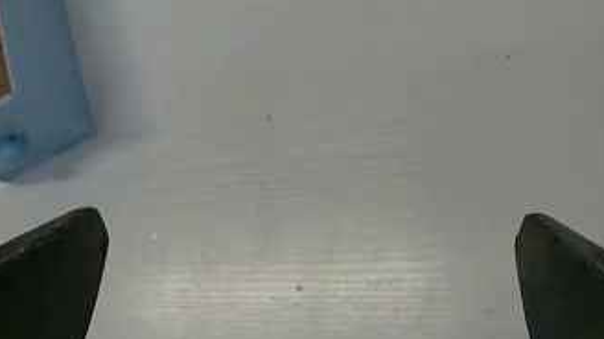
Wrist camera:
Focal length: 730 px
fingertip-to-light blue box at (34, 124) distance - 30.9 cm
